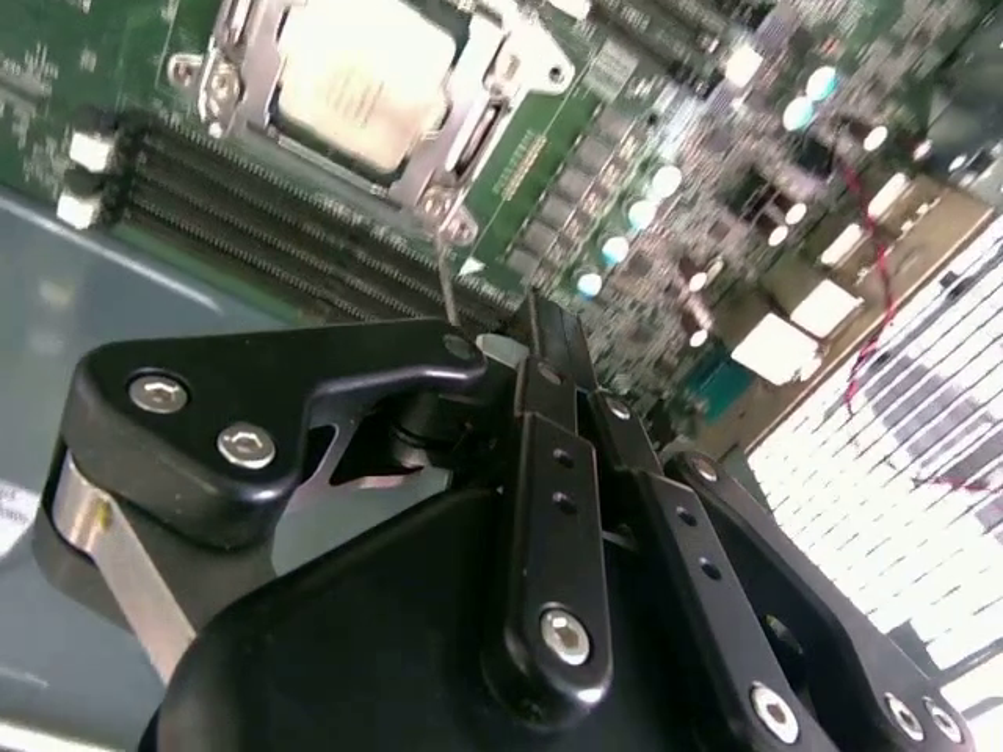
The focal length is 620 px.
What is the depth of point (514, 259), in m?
0.205
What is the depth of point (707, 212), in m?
0.202
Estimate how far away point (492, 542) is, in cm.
7.8
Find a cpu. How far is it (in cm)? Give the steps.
Position in the image: (362, 80)
Endpoints: (280, 32), (441, 122)
Apparent span = sqrt((441 - 280)^2 + (122 - 32)^2) = 184 px
Actual span: about 5.0 cm
Distance = focal length * actual span / apparent span = 620 * 5.0 / 184 = 16.8 cm
